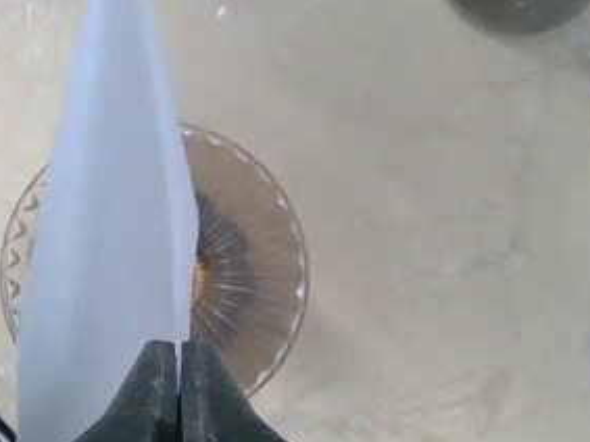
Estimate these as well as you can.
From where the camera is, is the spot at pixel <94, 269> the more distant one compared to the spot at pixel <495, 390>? No.
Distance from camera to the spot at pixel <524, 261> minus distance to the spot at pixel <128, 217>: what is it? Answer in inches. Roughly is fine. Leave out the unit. 14
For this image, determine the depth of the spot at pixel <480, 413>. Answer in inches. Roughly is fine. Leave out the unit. 19
